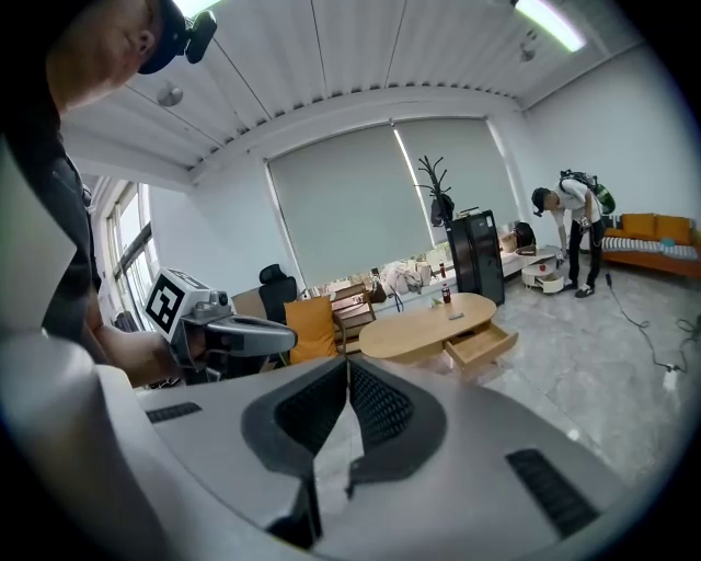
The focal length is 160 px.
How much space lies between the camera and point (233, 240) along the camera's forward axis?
5.847ft

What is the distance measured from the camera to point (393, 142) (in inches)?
68.74

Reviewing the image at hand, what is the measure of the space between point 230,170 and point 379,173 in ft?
6.28

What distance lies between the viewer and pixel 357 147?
1.76 metres

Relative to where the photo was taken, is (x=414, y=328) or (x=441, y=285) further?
(x=441, y=285)

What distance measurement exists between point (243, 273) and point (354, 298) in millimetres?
1434

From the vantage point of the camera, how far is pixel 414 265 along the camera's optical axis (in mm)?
2059

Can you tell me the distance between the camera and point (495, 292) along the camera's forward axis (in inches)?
57.90

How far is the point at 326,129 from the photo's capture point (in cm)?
164.2

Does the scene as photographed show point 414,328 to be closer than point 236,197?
Yes

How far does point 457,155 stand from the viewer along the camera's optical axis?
1734 mm

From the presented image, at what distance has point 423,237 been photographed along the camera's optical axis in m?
1.97

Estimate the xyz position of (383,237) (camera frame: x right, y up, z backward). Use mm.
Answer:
(404, 488, -1968)

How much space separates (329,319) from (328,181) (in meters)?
1.63

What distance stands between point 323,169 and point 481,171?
2.22 metres

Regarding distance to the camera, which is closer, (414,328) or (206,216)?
(414,328)

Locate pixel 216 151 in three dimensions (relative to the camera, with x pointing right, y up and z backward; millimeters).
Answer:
(-1767, 1648, -1486)
